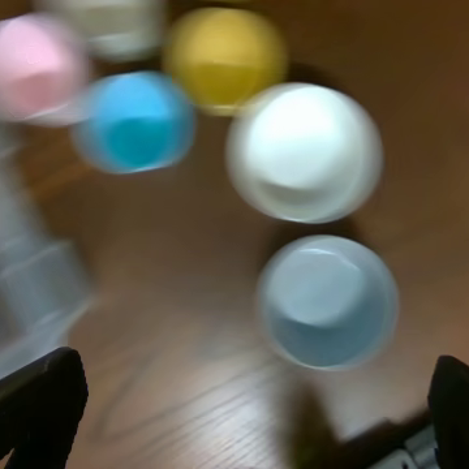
Suppose the camera sits at the origin with axes x right, y down, z forward. Where, in centimetres, is the blue cup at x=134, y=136?
(-10.5, -8.7, 37.9)

